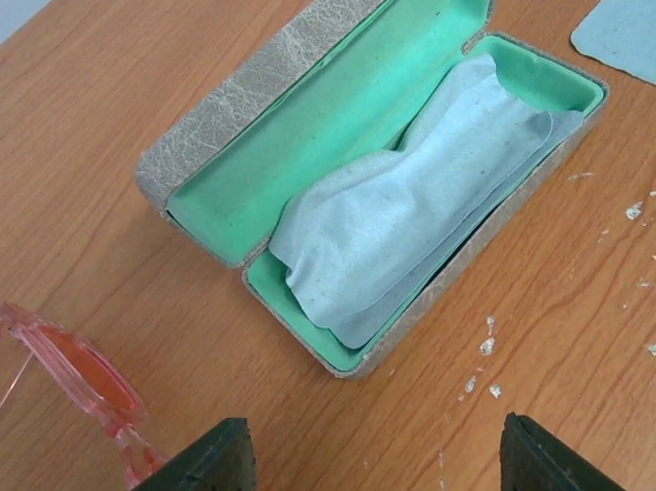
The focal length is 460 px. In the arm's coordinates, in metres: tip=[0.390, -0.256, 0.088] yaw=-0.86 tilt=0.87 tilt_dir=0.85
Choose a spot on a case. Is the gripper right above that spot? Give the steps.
Case: at (333, 88)
Spot straight below the gripper: (410, 462)
Error right in the picture ~ -0.021 m
Error up in the picture ~ 0.132 m
Picture right, in the arm's axes = (cos(yaw), sin(yaw)) = (cos(-0.86), sin(-0.86)) = (0.652, -0.758)
Picture up, in the arm's axes = (-sin(yaw), cos(yaw)) = (0.758, 0.652)
Move = error right * picture right + error up * picture up = -0.021 * (0.652, -0.758) + 0.132 * (0.758, 0.652) = (0.086, 0.102) m
Target = tip + move = (0.390, -0.256) + (0.086, 0.102) = (0.476, -0.154) m
Length of the move = sqrt(0.086**2 + 0.102**2) = 0.133 m
Lined up (within 0.02 m)? 0.133 >= 0.02, so no
